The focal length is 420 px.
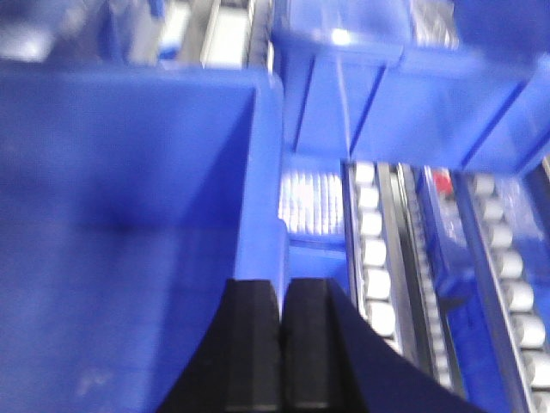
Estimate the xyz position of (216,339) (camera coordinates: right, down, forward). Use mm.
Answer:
(-12, 31, 90)

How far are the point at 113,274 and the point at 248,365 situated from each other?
0.33 m

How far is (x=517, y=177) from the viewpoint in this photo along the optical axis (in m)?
0.55

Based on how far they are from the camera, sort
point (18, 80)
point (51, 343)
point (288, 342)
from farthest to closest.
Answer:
point (51, 343) > point (18, 80) > point (288, 342)

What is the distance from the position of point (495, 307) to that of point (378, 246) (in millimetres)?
131

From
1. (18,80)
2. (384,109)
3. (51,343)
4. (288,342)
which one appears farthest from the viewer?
(384,109)

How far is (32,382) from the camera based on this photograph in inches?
12.72

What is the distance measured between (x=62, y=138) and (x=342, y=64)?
254 mm

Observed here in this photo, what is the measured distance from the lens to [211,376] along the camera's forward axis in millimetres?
78

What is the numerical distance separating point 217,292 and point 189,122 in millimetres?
151

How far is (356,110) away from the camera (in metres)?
0.46

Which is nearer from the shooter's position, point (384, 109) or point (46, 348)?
point (46, 348)

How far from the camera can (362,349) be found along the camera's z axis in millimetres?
83

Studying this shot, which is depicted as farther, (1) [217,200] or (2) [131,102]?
(1) [217,200]

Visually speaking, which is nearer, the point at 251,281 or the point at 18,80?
the point at 251,281

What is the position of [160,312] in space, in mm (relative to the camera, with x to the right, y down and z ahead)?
(-95, 101, 356)

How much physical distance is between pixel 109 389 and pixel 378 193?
1.233 ft

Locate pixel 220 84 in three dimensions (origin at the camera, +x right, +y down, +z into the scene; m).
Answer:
(-0.035, -0.070, 0.278)

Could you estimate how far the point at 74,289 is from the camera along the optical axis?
37.3 centimetres

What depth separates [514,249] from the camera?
490mm

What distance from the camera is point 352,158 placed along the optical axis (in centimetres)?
50.7

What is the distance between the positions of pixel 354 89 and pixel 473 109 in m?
0.13

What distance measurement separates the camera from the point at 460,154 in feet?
1.65
